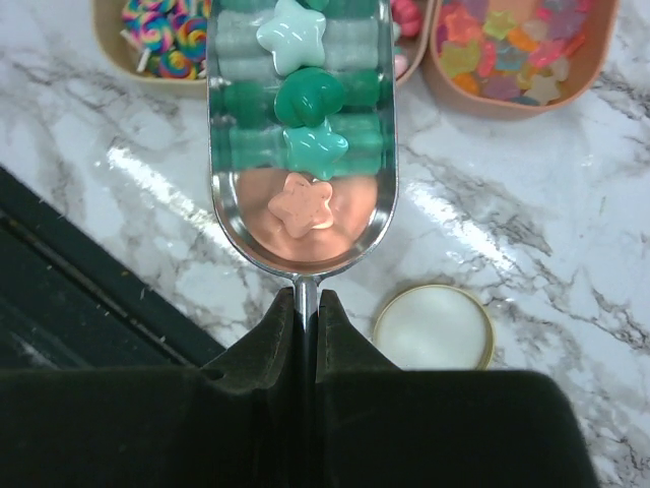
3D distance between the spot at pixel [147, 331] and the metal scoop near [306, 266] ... 0.235 meters.
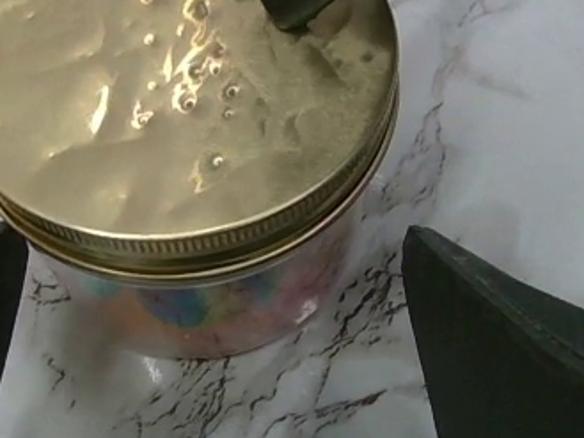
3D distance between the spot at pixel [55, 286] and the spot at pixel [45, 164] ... 0.069 meters.
